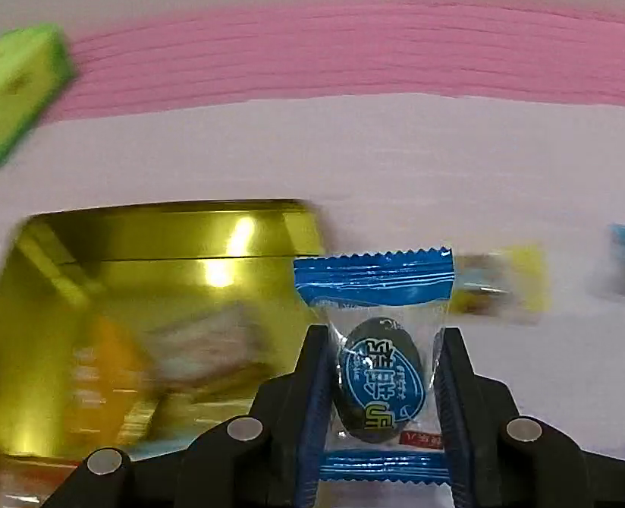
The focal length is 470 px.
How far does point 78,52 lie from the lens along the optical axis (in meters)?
0.437

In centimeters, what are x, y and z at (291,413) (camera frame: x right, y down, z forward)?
(-0.5, 3.0, 8.5)

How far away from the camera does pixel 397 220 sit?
0.893 feet

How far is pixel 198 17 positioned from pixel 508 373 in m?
0.439

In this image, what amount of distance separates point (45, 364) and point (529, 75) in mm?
408

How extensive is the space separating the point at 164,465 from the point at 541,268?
0.728ft

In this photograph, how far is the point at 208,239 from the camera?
244 millimetres

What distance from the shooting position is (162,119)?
1.151ft

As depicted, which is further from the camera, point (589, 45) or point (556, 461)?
point (589, 45)

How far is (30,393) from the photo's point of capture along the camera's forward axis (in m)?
0.225

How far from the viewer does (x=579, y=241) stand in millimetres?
248

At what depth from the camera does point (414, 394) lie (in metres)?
0.099

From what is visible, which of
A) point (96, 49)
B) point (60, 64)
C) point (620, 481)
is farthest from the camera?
point (96, 49)

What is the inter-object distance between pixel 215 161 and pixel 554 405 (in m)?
0.260

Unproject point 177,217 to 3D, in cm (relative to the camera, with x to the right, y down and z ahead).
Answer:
(-6.9, -1.7, 23.0)

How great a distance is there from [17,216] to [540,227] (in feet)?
1.231

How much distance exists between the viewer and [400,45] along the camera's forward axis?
0.369 m

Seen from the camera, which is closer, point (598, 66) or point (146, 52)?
point (598, 66)

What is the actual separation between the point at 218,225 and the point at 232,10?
1.016ft

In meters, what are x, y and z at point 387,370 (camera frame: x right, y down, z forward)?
(0.016, 0.027, 0.103)

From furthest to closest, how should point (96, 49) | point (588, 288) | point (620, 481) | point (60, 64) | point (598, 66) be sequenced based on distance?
point (96, 49) → point (60, 64) → point (598, 66) → point (588, 288) → point (620, 481)

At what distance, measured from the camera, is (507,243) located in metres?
0.254

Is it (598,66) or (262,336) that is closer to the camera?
(262,336)
